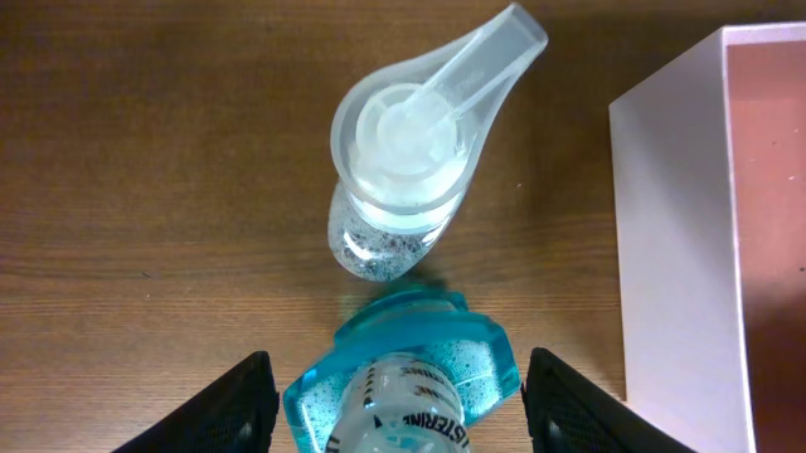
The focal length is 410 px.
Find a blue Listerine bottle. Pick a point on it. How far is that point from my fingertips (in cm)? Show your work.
Where the fingertips would meet: at (399, 372), depth: about 9.5 cm
Blue Listerine bottle: at (416, 375), depth: about 10.6 cm
Forward = object depth - fingertip depth = 10.6 - 9.5 = 1.1 cm
Right of the fingertips: about 0.4 cm
Down from the fingertips: about 0.5 cm
Distance = sqrt(forward^2 + right^2 + down^2) = sqrt(1.1^2 + 0.4^2 + 0.5^2) = 1.3 cm
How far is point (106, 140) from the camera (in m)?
0.266
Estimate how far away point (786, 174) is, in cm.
25.4
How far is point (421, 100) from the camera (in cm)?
9.3
